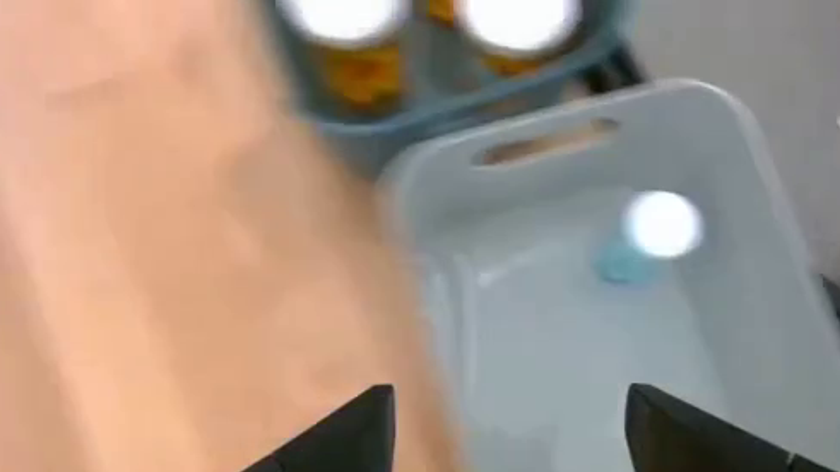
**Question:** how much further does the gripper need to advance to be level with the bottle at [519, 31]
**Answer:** 15.1 centimeters

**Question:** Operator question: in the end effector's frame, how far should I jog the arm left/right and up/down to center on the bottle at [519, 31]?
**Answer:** 1.5 centimeters to the right; 8.3 centimeters up

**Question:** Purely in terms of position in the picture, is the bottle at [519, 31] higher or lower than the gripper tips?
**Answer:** higher

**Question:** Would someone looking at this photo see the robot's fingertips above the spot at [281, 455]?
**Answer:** yes

